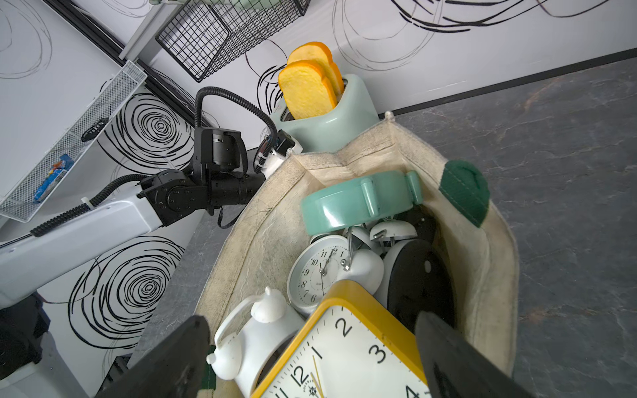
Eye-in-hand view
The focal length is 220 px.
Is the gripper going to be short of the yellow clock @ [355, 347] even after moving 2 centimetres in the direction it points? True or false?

true

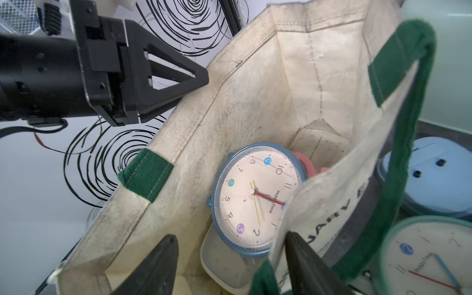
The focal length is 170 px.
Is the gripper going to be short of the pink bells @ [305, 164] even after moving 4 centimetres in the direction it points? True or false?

true

